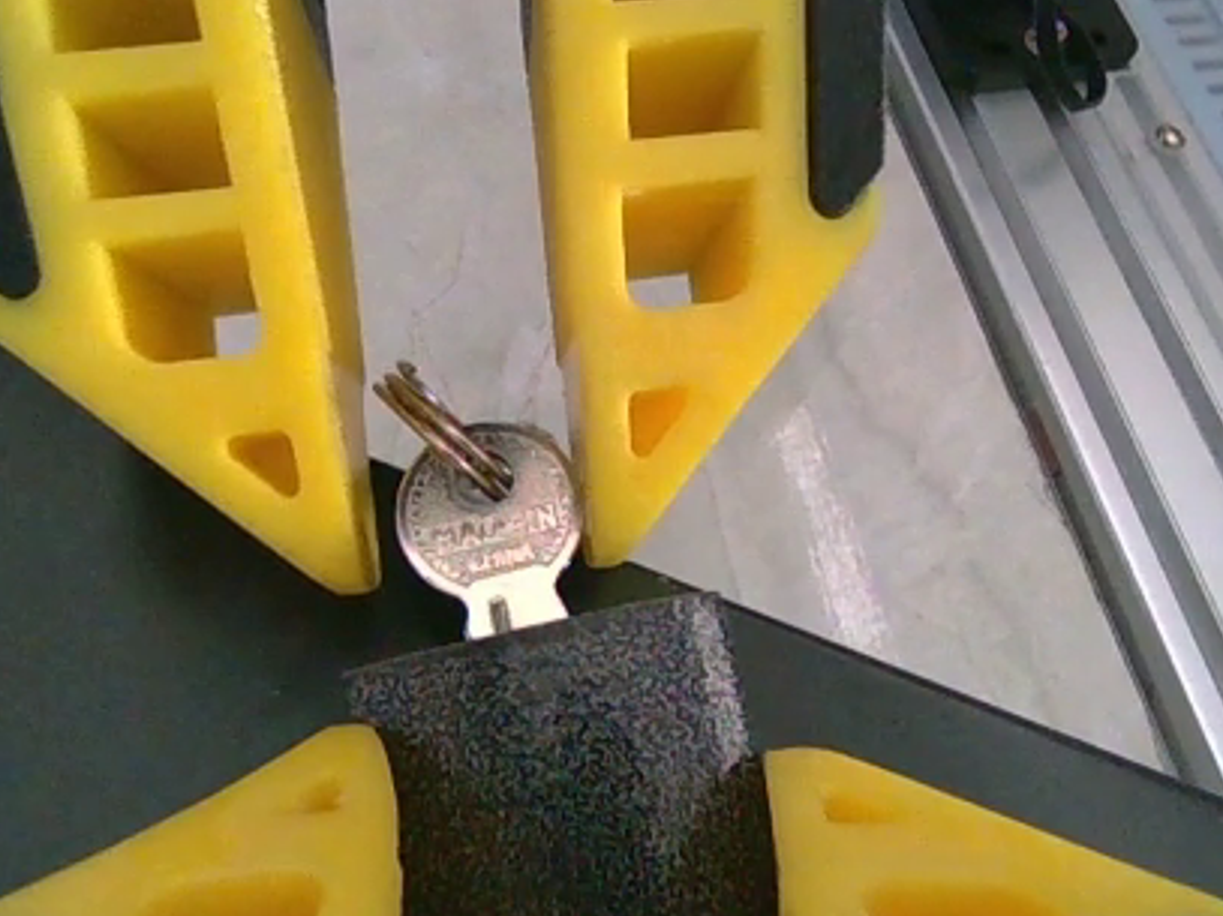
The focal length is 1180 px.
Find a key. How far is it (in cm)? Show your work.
Location: (488, 518)
Edge pixels: (400, 546), (577, 511)
Apparent size = √((577 - 400)² + (546 - 511)²) = 180 px
Actual size ≈ 1.5 cm
Distance from the camera = focal length · actual size / apparent size = 1180 · 1.5 / 180 = 9.8 cm
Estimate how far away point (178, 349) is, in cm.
10.0
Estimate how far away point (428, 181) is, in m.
0.349
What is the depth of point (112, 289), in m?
0.091
